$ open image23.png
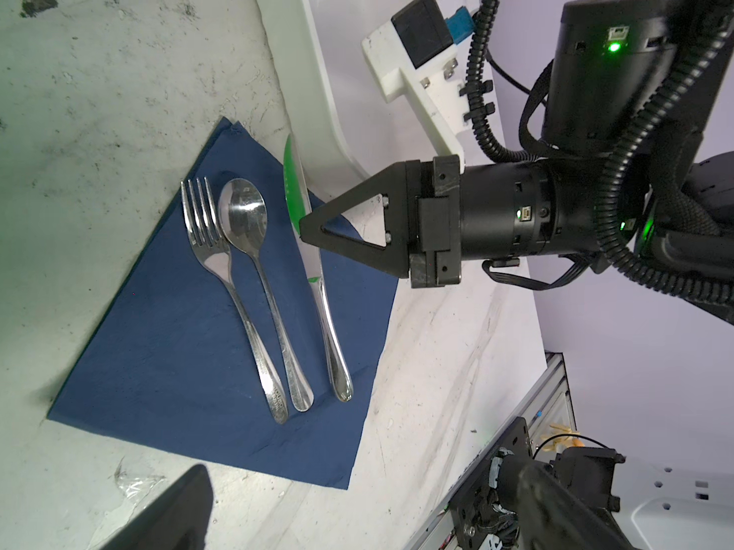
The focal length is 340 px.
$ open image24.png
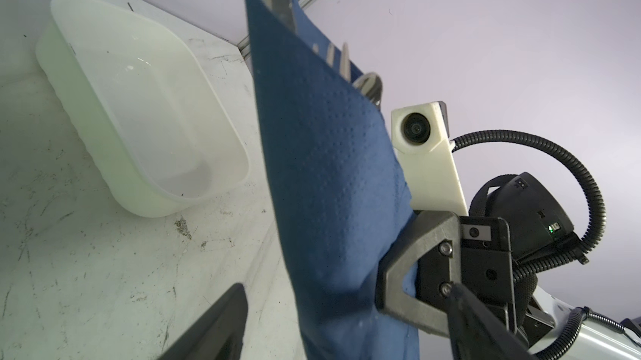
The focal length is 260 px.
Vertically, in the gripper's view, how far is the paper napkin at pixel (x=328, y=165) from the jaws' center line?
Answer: up by 5.4 cm
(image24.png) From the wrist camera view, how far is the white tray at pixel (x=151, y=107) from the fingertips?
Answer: about 40.6 cm
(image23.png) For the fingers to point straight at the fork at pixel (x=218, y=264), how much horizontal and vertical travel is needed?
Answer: left by 10.0 cm / up by 0.2 cm
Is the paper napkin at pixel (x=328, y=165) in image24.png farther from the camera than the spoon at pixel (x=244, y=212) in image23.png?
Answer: no
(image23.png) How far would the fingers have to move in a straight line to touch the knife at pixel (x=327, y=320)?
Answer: about 19.2 cm
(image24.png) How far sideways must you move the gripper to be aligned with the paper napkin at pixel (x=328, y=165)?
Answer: left by 0.5 cm
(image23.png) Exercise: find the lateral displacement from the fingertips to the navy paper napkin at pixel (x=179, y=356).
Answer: left by 11.4 cm
